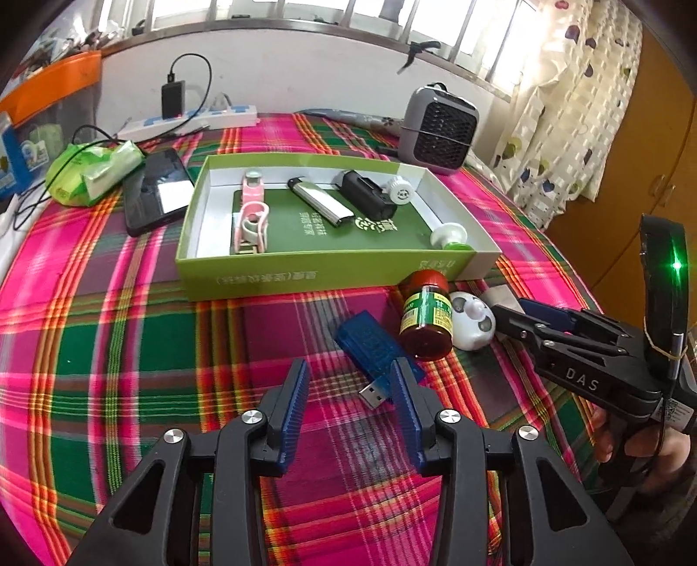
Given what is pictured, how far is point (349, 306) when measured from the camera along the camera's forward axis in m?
0.17

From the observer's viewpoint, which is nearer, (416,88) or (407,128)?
(407,128)

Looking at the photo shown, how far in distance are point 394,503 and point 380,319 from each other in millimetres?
111

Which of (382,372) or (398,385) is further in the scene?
(382,372)

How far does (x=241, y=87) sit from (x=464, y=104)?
419mm

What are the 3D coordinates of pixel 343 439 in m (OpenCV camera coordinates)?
(-0.002, 0.071, 0.119)

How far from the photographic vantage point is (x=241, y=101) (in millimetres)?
410

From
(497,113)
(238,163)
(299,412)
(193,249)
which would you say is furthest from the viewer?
(497,113)

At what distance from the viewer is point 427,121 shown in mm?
300

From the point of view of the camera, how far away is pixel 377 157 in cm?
34.0

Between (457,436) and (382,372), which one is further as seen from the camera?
(382,372)

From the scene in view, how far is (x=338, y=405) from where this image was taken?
13.0 cm

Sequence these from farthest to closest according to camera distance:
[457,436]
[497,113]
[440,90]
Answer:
[497,113]
[440,90]
[457,436]

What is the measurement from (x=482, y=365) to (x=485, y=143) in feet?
2.46

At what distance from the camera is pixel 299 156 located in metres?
0.23

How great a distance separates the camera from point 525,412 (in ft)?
0.48

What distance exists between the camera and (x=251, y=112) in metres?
0.35

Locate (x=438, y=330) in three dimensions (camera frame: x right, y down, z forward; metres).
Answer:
(0.049, 0.018, 0.138)

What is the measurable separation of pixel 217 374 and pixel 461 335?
0.492ft

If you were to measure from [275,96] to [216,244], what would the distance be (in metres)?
0.45

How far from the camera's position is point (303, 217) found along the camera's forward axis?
21.8 centimetres

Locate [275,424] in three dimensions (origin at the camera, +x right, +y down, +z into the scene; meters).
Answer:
(-0.023, 0.040, 0.075)

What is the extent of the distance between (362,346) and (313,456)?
63 mm
